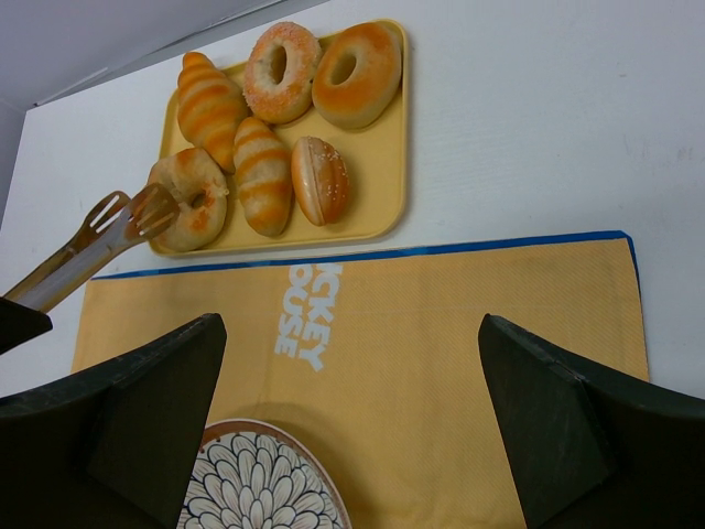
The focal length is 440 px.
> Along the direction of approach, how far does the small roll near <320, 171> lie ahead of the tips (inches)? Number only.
8.3
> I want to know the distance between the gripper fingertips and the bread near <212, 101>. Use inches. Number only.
14.8
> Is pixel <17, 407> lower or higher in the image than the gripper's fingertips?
lower
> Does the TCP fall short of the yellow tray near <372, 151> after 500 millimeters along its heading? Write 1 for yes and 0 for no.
0
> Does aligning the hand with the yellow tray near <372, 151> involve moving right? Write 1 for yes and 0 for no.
1
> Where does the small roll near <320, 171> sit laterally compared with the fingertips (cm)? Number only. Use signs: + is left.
2.5
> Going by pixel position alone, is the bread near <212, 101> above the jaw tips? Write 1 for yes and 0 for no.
1
